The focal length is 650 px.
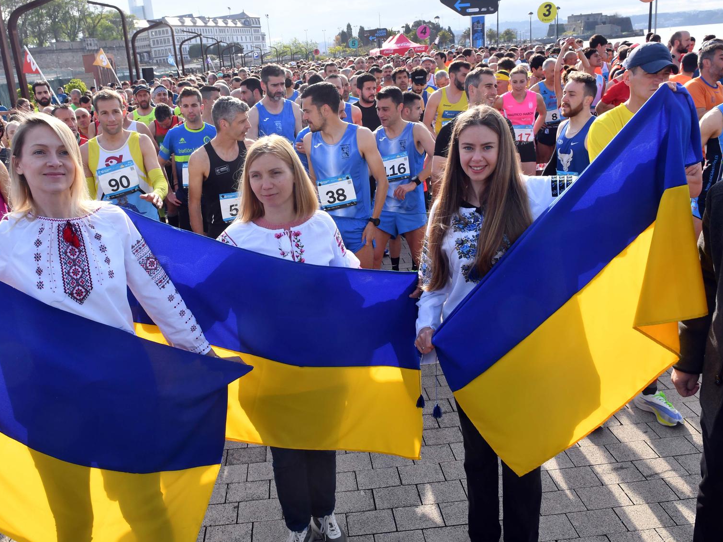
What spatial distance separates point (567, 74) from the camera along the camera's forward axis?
333 inches

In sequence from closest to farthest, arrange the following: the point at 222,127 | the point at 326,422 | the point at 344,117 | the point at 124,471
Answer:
the point at 124,471
the point at 326,422
the point at 222,127
the point at 344,117

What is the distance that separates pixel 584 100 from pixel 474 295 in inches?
133

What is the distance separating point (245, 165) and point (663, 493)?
2.78m

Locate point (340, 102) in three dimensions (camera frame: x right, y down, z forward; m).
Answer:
(-0.18, -1.42, 5.49)

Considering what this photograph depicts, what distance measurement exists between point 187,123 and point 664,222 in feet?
17.9

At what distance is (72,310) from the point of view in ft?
8.10

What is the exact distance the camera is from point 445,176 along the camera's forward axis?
3.00 m

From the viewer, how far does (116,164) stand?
547 cm

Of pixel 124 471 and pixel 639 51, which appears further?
pixel 639 51

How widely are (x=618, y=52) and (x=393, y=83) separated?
4977 mm

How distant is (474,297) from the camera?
281cm

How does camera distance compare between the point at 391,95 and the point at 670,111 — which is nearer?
the point at 670,111

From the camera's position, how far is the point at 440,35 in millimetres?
68496

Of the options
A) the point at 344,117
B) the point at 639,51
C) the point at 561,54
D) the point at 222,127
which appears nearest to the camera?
the point at 639,51

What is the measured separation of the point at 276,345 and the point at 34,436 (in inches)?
44.2

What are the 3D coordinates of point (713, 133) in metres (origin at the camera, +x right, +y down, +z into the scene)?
(2.53, -1.00, 4.88)

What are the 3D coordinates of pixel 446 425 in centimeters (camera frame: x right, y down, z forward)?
(57, 105, 445)

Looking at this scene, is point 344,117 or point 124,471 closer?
point 124,471

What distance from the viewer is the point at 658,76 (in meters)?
4.20

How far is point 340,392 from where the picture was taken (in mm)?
3137

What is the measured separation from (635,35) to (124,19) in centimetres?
5370

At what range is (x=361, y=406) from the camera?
3163 millimetres
